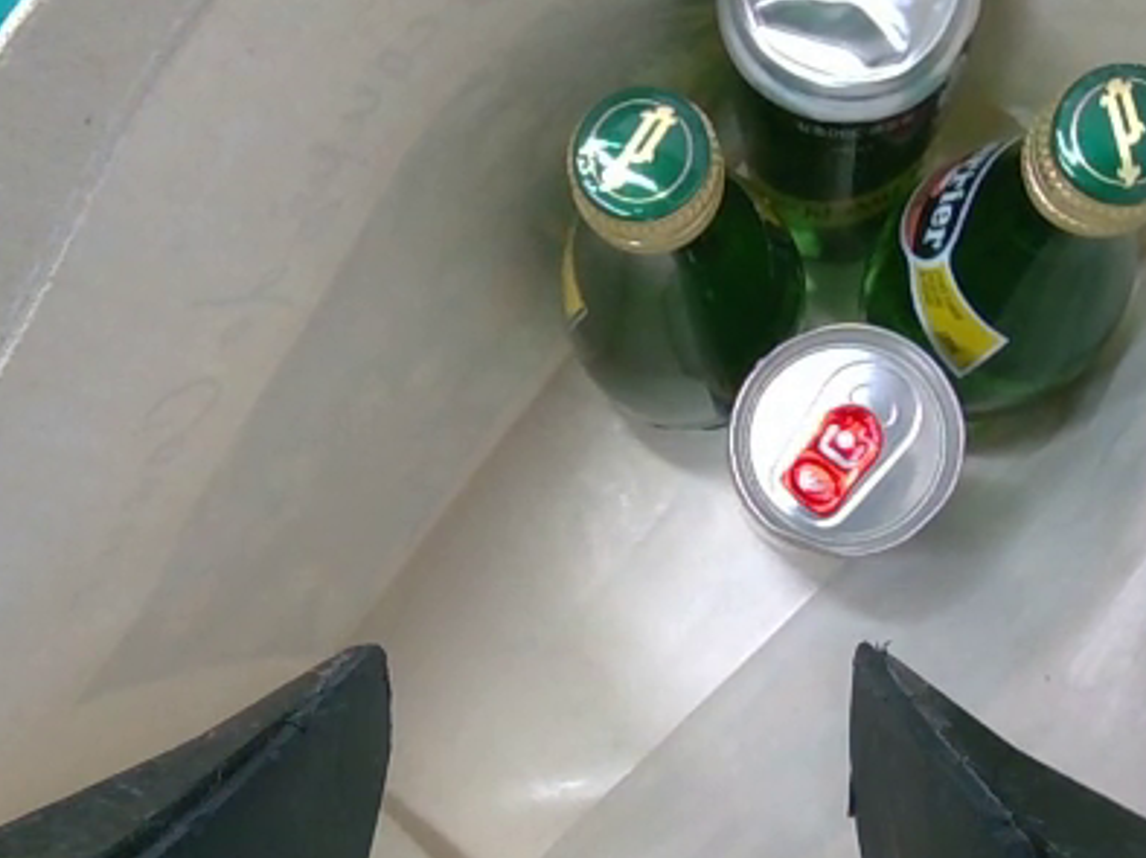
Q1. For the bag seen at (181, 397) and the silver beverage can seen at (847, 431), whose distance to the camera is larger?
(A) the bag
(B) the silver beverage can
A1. B

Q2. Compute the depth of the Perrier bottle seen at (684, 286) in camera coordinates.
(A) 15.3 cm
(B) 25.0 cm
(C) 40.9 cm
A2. B

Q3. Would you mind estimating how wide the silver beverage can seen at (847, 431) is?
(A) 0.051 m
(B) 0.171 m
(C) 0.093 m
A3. A

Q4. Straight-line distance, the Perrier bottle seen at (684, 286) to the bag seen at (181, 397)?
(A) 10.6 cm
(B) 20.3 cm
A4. A

